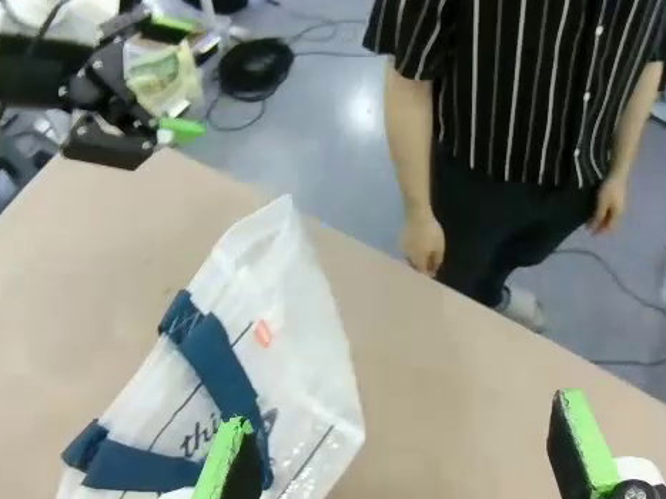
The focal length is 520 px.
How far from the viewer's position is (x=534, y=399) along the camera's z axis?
0.546 meters

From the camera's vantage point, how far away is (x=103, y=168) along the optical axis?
0.858 meters

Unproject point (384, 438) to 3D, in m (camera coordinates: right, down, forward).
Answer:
(0.056, 0.206, 0.540)

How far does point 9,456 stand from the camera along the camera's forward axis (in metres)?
0.542

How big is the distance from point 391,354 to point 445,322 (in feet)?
0.256

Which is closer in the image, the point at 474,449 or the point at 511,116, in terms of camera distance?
the point at 474,449

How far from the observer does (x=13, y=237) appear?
768 mm

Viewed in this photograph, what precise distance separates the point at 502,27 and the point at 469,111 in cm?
13.3

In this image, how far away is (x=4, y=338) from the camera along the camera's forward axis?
64.7 cm

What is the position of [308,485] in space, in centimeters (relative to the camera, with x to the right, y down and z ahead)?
(-2.6, 25.1, 51.5)

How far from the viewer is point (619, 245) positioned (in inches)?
59.38

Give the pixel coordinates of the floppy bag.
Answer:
(246, 372)

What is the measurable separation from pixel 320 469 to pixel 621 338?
46.38 inches

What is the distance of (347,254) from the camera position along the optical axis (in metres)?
0.688

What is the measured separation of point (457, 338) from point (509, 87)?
1.049ft

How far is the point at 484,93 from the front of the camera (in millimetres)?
630

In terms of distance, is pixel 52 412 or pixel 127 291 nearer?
pixel 52 412

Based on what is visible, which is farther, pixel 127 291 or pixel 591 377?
pixel 127 291
